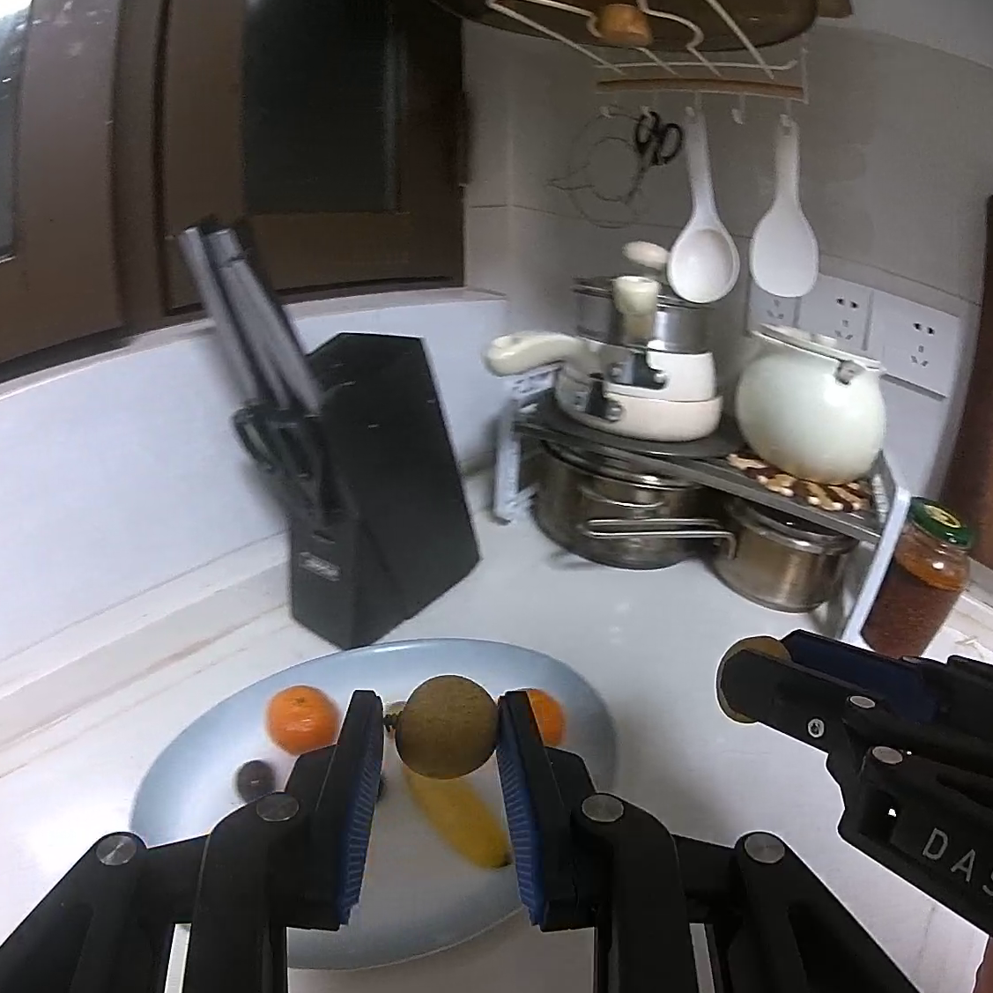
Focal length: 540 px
If the brownish round fruit seen at [447, 720] is dragged toward the white kettle seen at [809, 406], which side of the brownish round fruit seen at [447, 720] leads, right or left?
Answer:
right
Working right-to-left across the frame, which of the white kettle seen at [809, 406] and the brownish round fruit seen at [447, 720] gets handled last, the brownish round fruit seen at [447, 720] or the white kettle seen at [809, 406]?
Answer:
the brownish round fruit
In a re-render with exponential distance fog, which would show weaker contrast, the white kettle seen at [809, 406] or the brownish round fruit seen at [447, 720]?
Answer:
the white kettle
